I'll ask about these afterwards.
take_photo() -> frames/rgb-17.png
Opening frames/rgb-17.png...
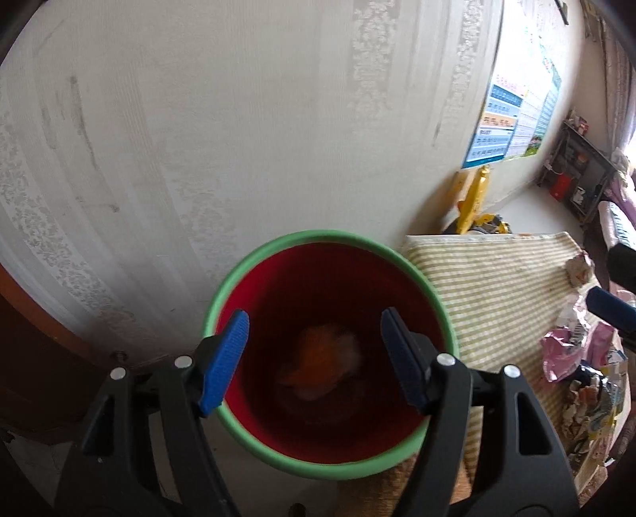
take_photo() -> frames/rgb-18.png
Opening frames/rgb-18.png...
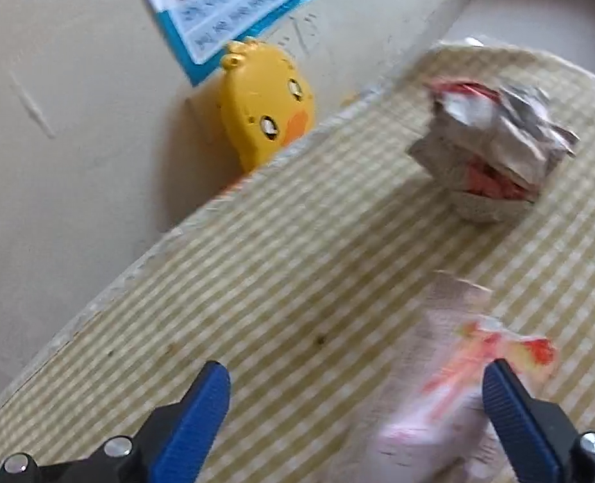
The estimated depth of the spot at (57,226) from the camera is 40.9 cm.
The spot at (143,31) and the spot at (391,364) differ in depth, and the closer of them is the spot at (391,364).
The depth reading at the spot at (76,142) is 40.2 cm.
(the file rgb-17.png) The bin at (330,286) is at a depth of 31.9 cm.
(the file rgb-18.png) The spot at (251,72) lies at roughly 50.1 cm from the camera.
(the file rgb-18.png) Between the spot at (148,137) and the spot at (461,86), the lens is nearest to the spot at (461,86).
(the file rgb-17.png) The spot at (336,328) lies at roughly 35.9 cm from the camera.
